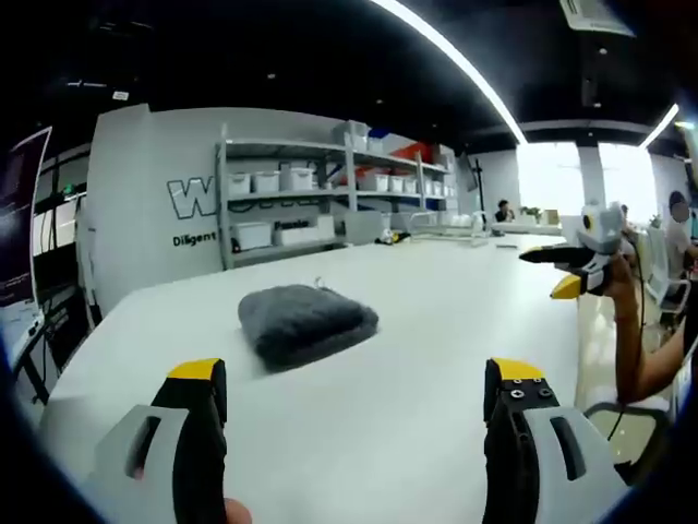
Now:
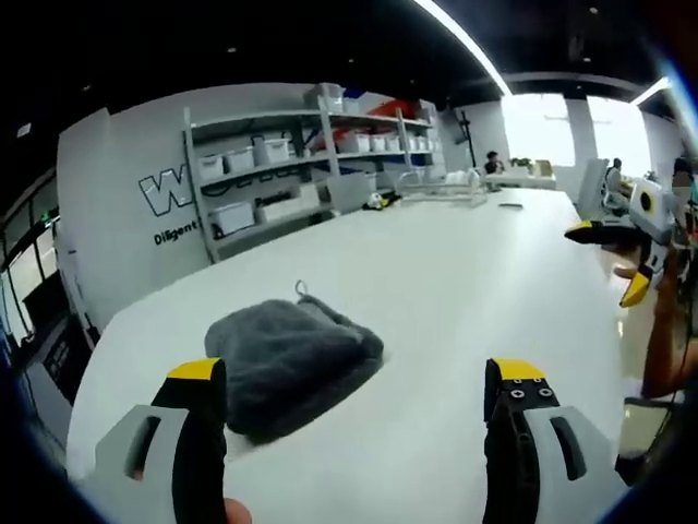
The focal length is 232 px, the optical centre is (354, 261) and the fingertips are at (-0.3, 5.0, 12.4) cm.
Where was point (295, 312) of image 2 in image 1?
[314, 291]
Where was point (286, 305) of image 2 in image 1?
[308, 287]
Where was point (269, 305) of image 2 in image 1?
[295, 286]
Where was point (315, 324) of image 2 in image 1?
[331, 297]
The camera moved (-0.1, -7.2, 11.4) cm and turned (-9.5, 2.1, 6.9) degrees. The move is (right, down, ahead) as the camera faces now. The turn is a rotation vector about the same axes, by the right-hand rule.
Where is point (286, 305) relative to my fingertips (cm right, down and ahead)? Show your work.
Same point in image 1: (308, 287)
Lens distortion: small
With the camera's turn undone = (308, 287) rotated by (9.5, -2.1, -6.9) degrees = (301, 254)
Disparity in y = 254 - 305 = -51 px
Pixels from centre = 254 - 261 = -7 px
Depth = (focal length * move down - pixels from centre * move ahead) / disparity = (232 * (-7.2) - (-7) * 11.4) / (-51) = (-1670.4 - (-79.8)) / (-51) = -1590.6 / (-51) = 31.2 cm
Right of the camera: about -9.5 cm
Down from the camera: about 6.2 cm
Offset = (right, down, depth) - fingertips = (-9.5, 6.2, 31.2) - (-0.3, 5.0, 12.4) = (-9.2, 1.2, 18.8) cm
Between the fingers? no
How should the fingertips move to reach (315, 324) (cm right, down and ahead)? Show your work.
Same point in image 1: (331, 297)
Lens distortion: small
With the camera's turn undone = (331, 297) rotated by (9.5, -2.1, -6.9) degrees = (325, 261)
Disparity in y = 261 - 324 = -63 px
Pixels from centre = 261 - 261 = 0 px
Depth = (focal length * move down - pixels from centre * move ahead) / disparity = (232 * (-7.2) - 0 * 11.4) / (-63) = (-1670.4 - 0) / (-63) = -1670.4 / (-63) = 26.5 cm
Right of the camera: about -4.5 cm
Down from the camera: about 7.5 cm
Offset = (right, down, depth) - fingertips = (-4.5, 7.5, 26.5) - (-0.3, 5.0, 12.4) = (-4.2, 2.5, 14.1) cm
Between the fingers? no
